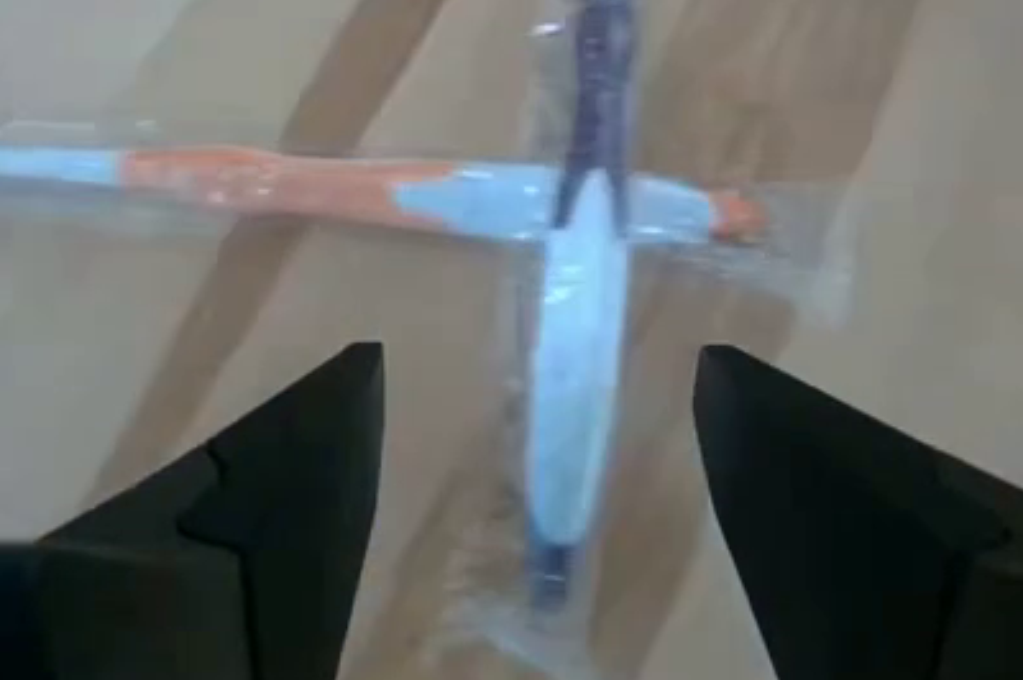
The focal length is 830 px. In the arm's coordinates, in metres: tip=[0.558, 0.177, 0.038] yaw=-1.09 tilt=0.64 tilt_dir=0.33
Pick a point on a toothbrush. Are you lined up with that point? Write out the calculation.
Toothbrush: at (584, 244)
Going straight down, the gripper lands at: (497, 400)
Offset right in the picture ~ 0.013 m
Offset up in the picture ~ 0.026 m
Picture right, in the arm's axes = (cos(yaw), sin(yaw)) = (cos(-1.09), sin(-1.09)) = (0.462, -0.887)
Picture up, in the arm's axes = (-sin(yaw), cos(yaw)) = (0.887, 0.462)
Move = offset right * picture right + offset up * picture up = 0.013 * (0.462, -0.887) + 0.026 * (0.887, 0.462) = (0.029, 0.000) m
Goal = tip + move = (0.558, 0.177) + (0.029, 0.000) = (0.587, 0.177) m
Distance to move = sqrt(0.029**2 + 0.000**2) = 0.029 m
Lined up (within 0.02 m)? 0.029 >= 0.02, so no
